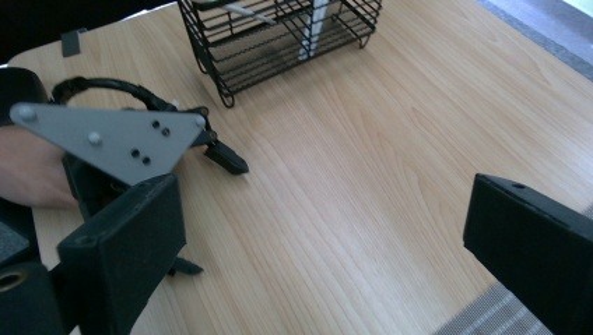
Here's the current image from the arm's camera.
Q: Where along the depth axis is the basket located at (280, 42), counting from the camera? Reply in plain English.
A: The camera sees the basket located at (280, 42) at a depth of 39.2 centimetres.
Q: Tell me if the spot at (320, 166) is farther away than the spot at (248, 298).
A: Yes
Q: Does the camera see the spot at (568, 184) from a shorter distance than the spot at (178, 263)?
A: No
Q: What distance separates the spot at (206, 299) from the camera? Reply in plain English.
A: The camera sees the spot at (206, 299) at a depth of 24.6 centimetres.
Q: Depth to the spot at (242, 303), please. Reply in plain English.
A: Relative to the camera, the spot at (242, 303) sits at a depth of 24.5 centimetres.
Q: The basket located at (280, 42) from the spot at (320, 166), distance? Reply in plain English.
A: Between the basket located at (280, 42) and the spot at (320, 166), the distance is 18.8 centimetres.
